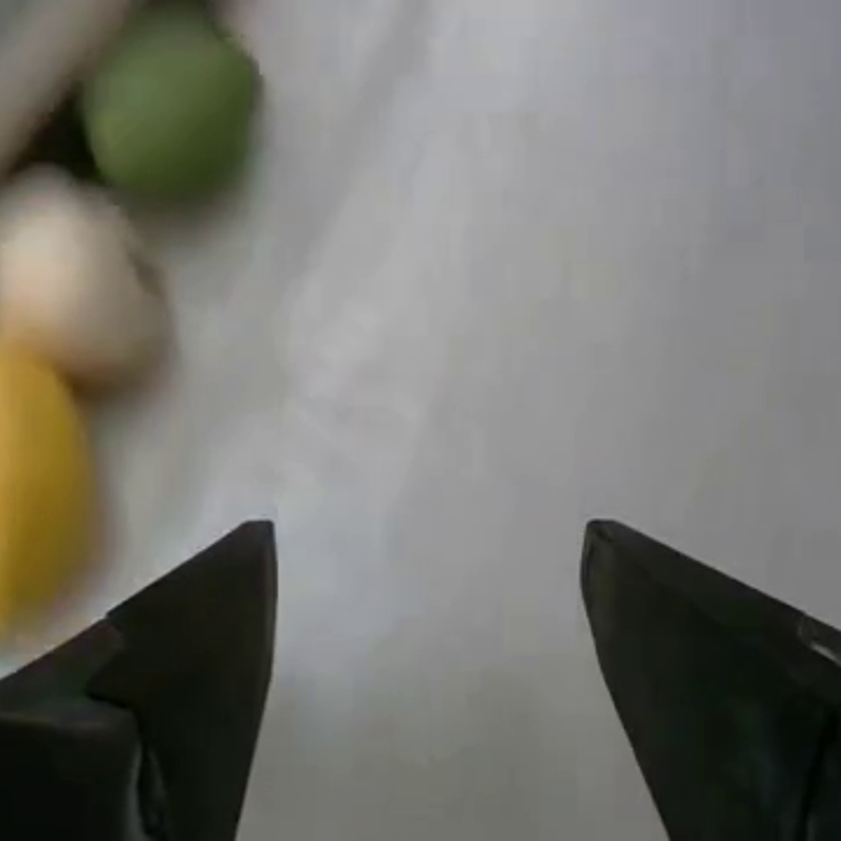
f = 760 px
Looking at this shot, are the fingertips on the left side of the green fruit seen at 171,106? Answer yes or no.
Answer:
No.
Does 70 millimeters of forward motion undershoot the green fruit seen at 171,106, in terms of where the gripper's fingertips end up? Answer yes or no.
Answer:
Yes.
